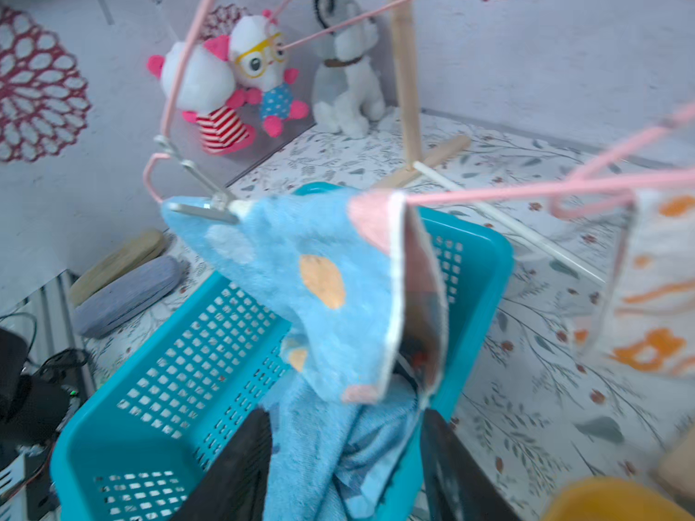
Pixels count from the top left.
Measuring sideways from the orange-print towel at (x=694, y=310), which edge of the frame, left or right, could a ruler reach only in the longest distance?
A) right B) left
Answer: B)
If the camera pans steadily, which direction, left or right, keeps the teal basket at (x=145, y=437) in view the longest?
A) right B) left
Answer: B)
